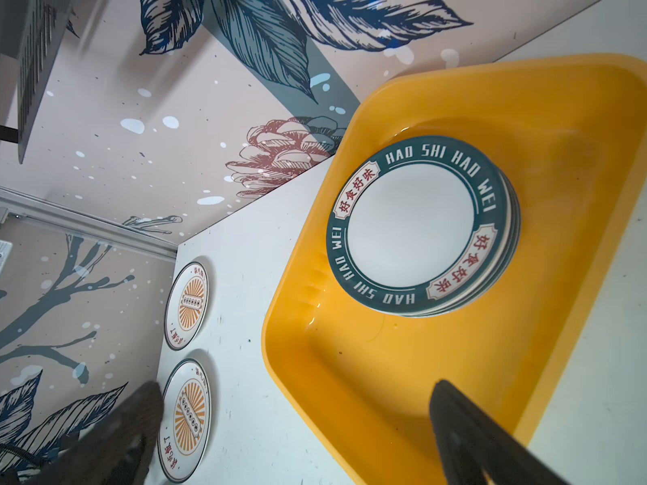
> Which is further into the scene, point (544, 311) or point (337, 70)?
Farther: point (337, 70)
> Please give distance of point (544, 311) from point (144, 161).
It's about 582 millimetres.
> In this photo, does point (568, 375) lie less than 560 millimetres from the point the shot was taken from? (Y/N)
Y
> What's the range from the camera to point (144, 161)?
It's 462 millimetres away.
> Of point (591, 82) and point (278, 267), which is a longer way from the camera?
Point (278, 267) is deeper.
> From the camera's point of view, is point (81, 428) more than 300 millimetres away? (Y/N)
Y
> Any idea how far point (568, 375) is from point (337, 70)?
I'd say 368 millimetres.
